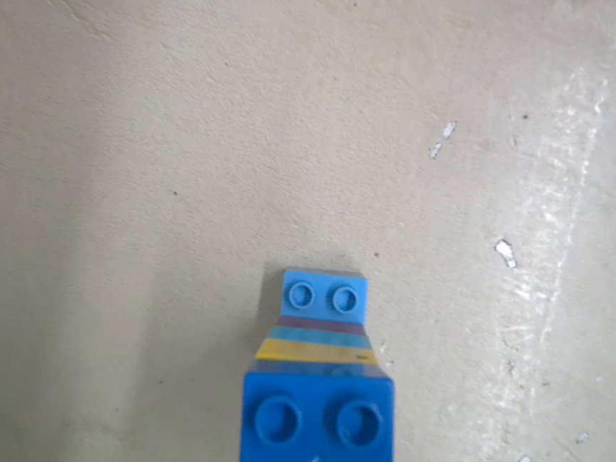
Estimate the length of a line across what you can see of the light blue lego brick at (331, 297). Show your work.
Physical size ≈ 3.1 cm
Opposite edges: (282, 292), (366, 301)
Size in pixels = √((366 − 282)² + (301 − 292)²) = 84 px
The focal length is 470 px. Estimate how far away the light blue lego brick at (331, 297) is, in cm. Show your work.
Distance from the camera = focal length × physical size / size in pixels = 470 × 3.1 / 84 = 17.3 cm
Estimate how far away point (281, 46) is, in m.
0.191
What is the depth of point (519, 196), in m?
0.187
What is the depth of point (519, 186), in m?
0.187
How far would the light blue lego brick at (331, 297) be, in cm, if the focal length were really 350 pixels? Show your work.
Distance from the camera = focal length × physical size / size in pixels = 350 × 3.1 / 84 = 12.9 cm
